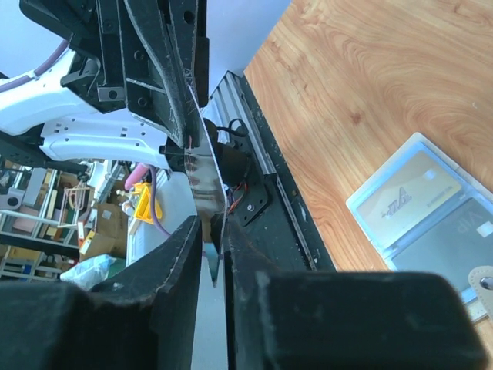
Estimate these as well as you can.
How much distance separates the camera from the card holder near (430, 206)? A rough figure will do.
287 mm.

Sideways adjustment for the card holder near (430, 206)? A rough figure will do.
Right 186 mm.

